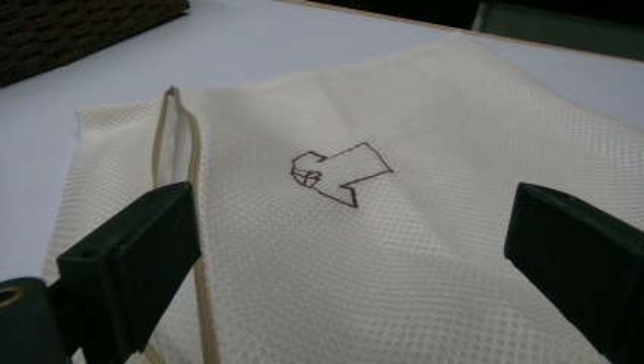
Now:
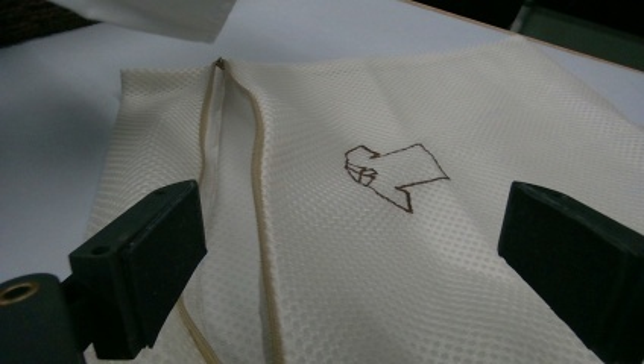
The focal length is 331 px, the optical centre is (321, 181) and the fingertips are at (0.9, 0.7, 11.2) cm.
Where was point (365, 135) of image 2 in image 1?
[312, 141]
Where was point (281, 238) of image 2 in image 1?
[217, 243]
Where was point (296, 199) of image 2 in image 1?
[235, 206]
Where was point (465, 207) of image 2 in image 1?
[408, 195]
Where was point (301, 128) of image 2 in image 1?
[242, 141]
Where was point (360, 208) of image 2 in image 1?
[302, 208]
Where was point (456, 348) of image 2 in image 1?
[392, 324]
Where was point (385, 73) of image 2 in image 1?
[332, 81]
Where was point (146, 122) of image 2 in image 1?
[101, 154]
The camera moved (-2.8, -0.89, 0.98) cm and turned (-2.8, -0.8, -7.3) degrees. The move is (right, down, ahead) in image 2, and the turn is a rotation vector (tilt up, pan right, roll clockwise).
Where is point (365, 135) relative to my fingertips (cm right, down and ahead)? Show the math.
Same point in image 1: (312, 141)
Lens distortion: small
Without the rotation = (312, 141) rotated by (2.8, 0.8, 7.3) degrees = (323, 124)
Parallax in x = 323 - 365 = -42 px
Pixels from centre = 323 - 321 = 2 px
Depth = (focal length * move right - pixels from centre * move ahead) / parallax = (331 * (-2.8) - 2 * 0.98) / (-42) = (-926.8 - 1.96) / (-42) = -928.76 / (-42) = 22.1 cm
Right of the camera = (x - centre x) * depth / focal length = (365 - 321) * 22.1 / 331 = 2.9 cm
Down from the camera = (y - centre y) * depth / focal length = (135 - 181) * 22.1 / 331 = -3.1 cm
Offset = (right, down, depth) - fingertips = (2.9, -3.1, 22.1) - (0.9, 0.7, 11.2) = (2.0, -3.8, 10.9) cm
Would closing now pinch that exact spot? no
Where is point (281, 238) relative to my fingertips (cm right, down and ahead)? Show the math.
Same point in image 1: (217, 243)
Lens distortion: small
Without the rotation = (217, 243) rotated by (2.8, 0.8, 7.3) degrees = (217, 213)
Parallax in x = 217 - 281 = -64 px
Pixels from centre = 217 - 321 = -104 px
Depth = (focal length * move right - pixels from centre * move ahead) / parallax = (331 * (-2.8) - (-104) * 0.98) / (-64) = (-926.8 - (-101.92)) / (-64) = -824.88 / (-64) = 12.9 cm
Right of the camera = (x - centre x) * depth / focal length = (281 - 321) * 12.9 / 331 = -1.6 cm
Down from the camera = (y - centre y) * depth / focal length = (238 - 181) * 12.9 / 331 = 2.2 cm
Offset = (right, down, depth) - fingertips = (-1.6, 2.2, 12.9) - (0.9, 0.7, 11.2) = (-2.5, 1.5, 1.7) cm
Would closing now pinch that exact spot? no
